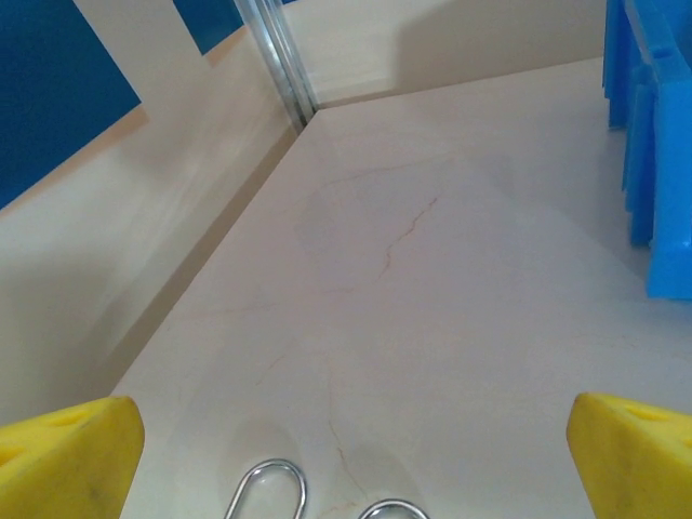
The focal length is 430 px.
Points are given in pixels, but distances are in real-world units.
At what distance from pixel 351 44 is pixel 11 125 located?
39.7 cm

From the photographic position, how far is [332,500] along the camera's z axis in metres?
0.205

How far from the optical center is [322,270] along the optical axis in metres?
0.335

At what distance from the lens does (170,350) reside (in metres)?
0.327

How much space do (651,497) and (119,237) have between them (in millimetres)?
397

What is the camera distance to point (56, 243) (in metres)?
0.324

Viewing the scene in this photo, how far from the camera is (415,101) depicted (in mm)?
509

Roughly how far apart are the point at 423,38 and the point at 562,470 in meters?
0.495

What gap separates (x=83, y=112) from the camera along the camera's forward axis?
343mm

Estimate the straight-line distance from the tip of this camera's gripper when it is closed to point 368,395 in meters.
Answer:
0.154

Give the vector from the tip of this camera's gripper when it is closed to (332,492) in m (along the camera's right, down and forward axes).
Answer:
(-0.008, 0.080, 0.114)

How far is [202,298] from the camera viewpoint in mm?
361

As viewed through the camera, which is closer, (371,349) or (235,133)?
(371,349)

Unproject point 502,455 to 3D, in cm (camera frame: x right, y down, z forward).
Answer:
(7.2, 9.1, 19.5)

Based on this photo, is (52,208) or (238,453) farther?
(52,208)

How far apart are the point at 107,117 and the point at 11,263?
144 millimetres

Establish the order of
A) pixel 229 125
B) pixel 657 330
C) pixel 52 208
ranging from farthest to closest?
pixel 229 125 > pixel 52 208 > pixel 657 330

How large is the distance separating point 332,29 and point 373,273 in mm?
385

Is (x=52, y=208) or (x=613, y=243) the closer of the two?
(x=613, y=243)

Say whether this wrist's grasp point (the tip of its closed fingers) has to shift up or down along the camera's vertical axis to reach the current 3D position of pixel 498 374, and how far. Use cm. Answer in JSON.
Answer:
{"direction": "down", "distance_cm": 2.6}

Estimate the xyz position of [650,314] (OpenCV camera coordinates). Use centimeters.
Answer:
(15.9, 2.9, 22.0)

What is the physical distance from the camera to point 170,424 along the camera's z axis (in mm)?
274

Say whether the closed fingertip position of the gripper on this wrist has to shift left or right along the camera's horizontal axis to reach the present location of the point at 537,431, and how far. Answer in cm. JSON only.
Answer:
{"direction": "right", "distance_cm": 8.8}

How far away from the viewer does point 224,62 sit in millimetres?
491

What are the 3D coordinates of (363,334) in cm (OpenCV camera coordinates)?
(1.1, 4.9, 27.4)

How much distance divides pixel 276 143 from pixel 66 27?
279 mm

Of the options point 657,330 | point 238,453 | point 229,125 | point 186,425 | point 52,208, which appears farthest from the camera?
point 229,125
